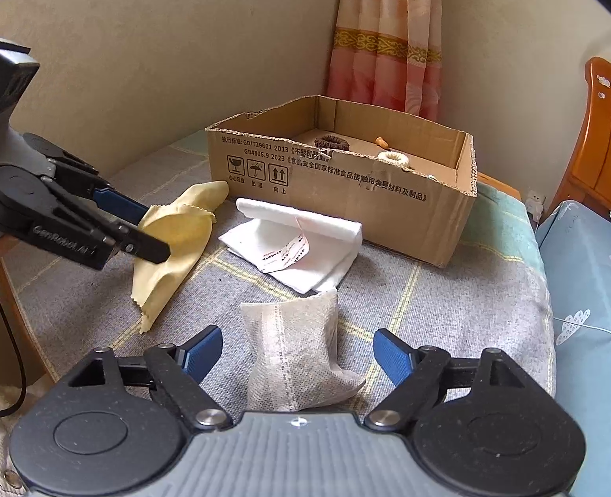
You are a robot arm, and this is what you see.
Input: Is point (305, 275) nearer the camera than point (204, 19), or is it the reverse?
Output: Point (305, 275).
Input: which of point (421, 127) and point (196, 201) does the camera see from farther away
Output: Point (421, 127).
Input: Checking: how far is point (57, 282) from my camera right now?
Output: 20.0 centimetres.
